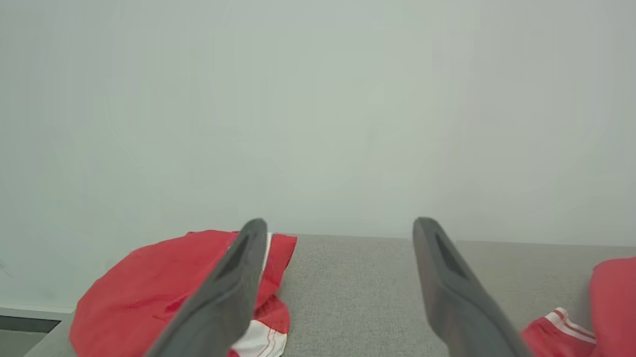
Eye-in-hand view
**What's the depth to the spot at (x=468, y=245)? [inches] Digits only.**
18.9

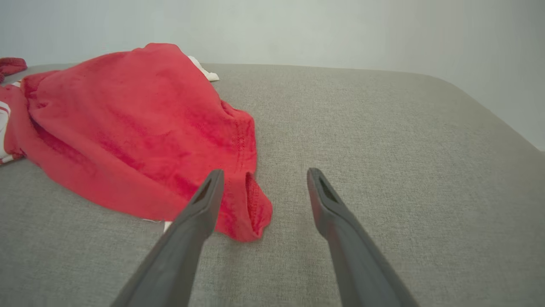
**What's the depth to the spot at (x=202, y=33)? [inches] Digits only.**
21.5

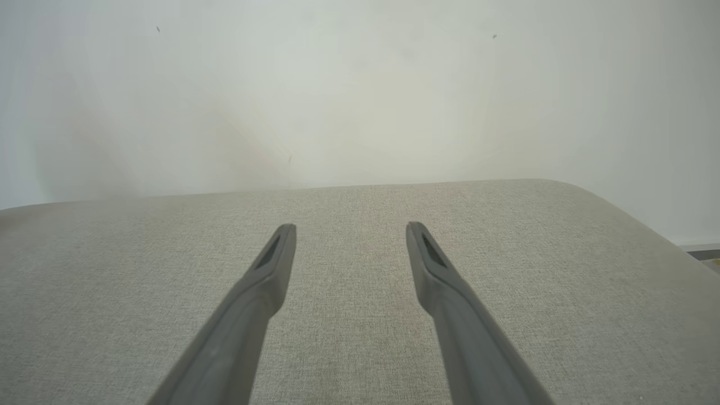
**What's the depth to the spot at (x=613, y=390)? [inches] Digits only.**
6.2

